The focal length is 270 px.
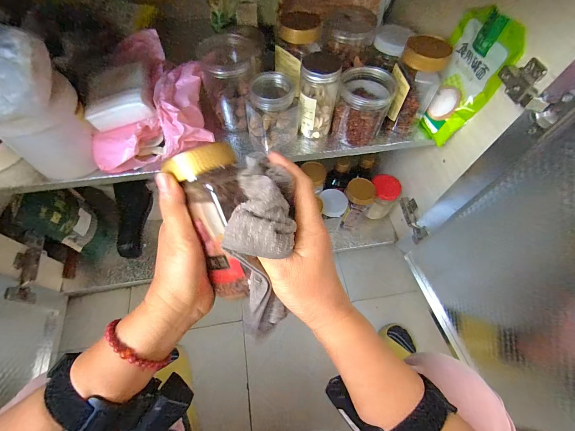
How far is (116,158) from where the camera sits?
1.288ft

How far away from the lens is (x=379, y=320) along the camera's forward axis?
0.74m

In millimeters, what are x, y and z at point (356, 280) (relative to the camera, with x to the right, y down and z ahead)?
(202, 190, 795)

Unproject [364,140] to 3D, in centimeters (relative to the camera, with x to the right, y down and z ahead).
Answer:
(13.2, -12.8, 46.4)

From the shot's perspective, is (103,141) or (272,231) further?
(103,141)

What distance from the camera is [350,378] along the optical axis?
0.721 feet

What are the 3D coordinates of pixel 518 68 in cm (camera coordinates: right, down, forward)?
(29.9, -19.0, 35.1)

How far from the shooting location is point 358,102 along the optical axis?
1.380 feet

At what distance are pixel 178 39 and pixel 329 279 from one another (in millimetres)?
664

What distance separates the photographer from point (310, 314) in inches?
8.55

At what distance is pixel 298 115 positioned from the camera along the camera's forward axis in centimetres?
44.5

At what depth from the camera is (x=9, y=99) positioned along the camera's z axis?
0.884 feet

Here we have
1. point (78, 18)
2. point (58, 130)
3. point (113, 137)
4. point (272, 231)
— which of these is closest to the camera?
point (272, 231)

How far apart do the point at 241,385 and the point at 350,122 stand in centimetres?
63.8

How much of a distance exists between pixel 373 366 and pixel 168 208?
0.671 ft

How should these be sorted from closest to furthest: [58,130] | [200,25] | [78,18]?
1. [58,130]
2. [78,18]
3. [200,25]

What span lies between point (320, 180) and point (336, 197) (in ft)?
0.20

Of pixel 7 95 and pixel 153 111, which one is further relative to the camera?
pixel 153 111

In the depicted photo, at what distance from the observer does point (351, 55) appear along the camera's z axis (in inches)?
18.17

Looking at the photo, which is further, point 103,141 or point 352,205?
point 352,205

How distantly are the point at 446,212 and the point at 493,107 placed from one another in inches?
7.63

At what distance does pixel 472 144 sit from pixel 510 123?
71 millimetres

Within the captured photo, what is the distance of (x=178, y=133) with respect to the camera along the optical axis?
388mm
